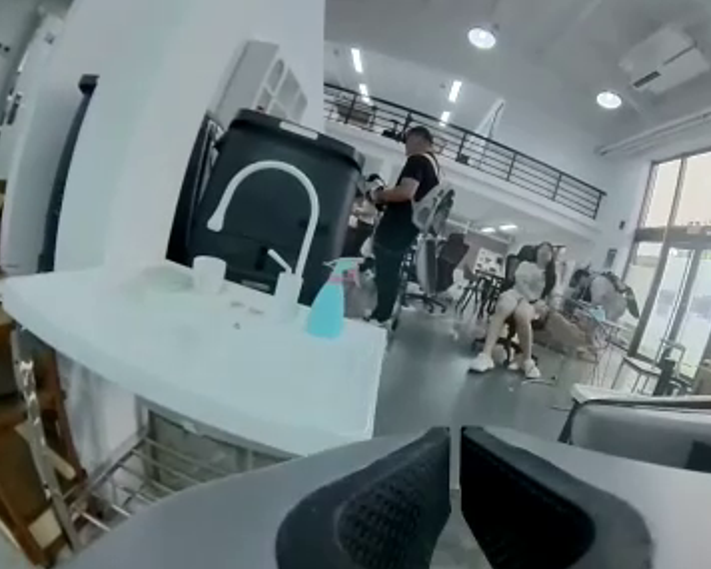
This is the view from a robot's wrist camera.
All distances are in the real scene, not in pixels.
The distance separating the point at x=272, y=382 and the point at x=276, y=102 is roughly 8.5ft.
In this image, the depth of the point at x=690, y=334 is roughly 9.3ft.
The depth gap between the point at x=272, y=382 and the farther point at x=450, y=68 is 14.6ft.
Of the point at x=634, y=46 and the point at x=486, y=404, the lower depth value goes to the point at x=486, y=404.
